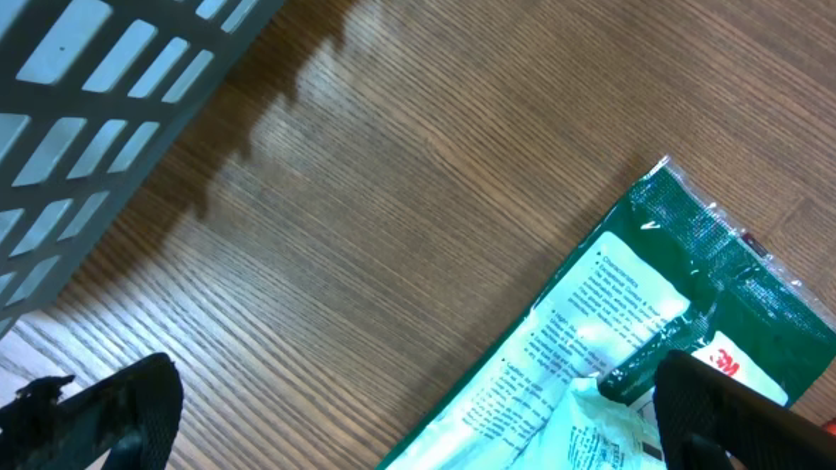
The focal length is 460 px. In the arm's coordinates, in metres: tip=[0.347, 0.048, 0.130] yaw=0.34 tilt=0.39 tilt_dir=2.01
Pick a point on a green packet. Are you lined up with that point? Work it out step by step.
Green packet: at (669, 283)
Where the gripper would land: (430, 264)
Offset right in the picture ≈ 0.116 m
Offset up in the picture ≈ -0.006 m
Picture right, in the arm's axes = (cos(yaw), sin(yaw)) = (cos(0.34), sin(0.34)) = (0.943, 0.333)
Picture up, in the arm's axes = (-sin(yaw), cos(yaw)) = (-0.333, 0.943)
Move = offset right × picture right + offset up × picture up = 0.116 × (0.943, 0.333) + (-0.006) × (-0.333, 0.943) = (0.111, 0.033) m
Goal = tip + move = (0.347, 0.048) + (0.111, 0.033) = (0.458, 0.081) m
Length of the move = √(0.111² + 0.033²) = 0.116 m
Lined up (within 0.02 m)? 0.116 ≥ 0.02, so no
